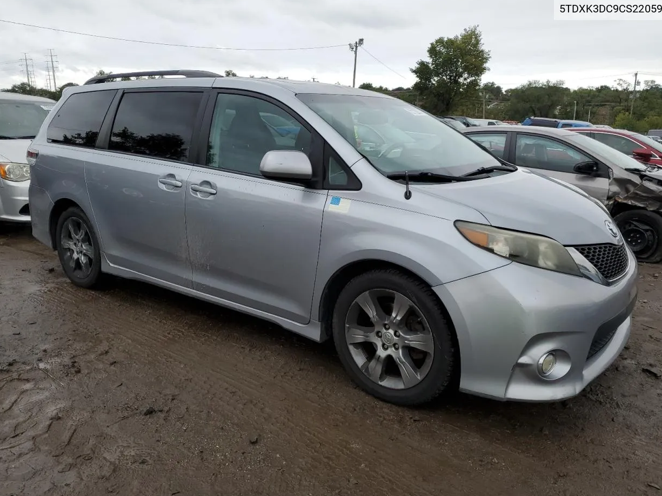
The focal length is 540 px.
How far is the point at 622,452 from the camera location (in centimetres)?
263

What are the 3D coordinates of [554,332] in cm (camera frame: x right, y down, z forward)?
(106, 40, 252)

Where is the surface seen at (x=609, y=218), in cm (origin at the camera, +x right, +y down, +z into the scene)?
(174, -19, 334)

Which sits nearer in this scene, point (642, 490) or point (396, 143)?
point (642, 490)

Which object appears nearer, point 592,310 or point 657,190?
point 592,310

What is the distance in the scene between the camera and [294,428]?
2.83m

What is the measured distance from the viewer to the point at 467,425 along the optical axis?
288cm

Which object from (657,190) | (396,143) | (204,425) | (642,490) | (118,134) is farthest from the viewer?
(657,190)

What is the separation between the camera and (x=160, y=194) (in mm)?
3854

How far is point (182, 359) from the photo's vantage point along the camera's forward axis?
360cm

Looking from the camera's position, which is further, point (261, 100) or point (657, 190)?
point (657, 190)

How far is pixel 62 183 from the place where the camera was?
4664mm

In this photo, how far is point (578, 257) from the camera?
8.94 ft

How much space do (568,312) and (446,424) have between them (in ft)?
2.91

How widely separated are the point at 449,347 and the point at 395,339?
0.33 metres

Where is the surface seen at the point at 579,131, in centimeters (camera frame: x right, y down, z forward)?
(415, -195, 898)

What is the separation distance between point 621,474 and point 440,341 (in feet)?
3.30

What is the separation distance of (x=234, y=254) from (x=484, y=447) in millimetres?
1875

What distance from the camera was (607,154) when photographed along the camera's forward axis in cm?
659

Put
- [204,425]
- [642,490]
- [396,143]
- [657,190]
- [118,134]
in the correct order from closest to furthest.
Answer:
[642,490]
[204,425]
[396,143]
[118,134]
[657,190]

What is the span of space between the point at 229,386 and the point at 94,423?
0.76 metres

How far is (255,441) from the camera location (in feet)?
8.88

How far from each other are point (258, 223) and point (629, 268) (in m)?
2.20
